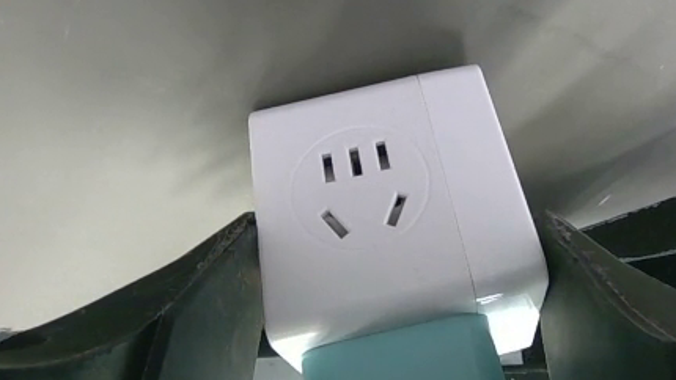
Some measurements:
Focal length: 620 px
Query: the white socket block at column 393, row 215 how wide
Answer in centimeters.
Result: 5.6 cm
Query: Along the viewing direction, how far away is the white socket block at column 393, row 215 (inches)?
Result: 5.1 in
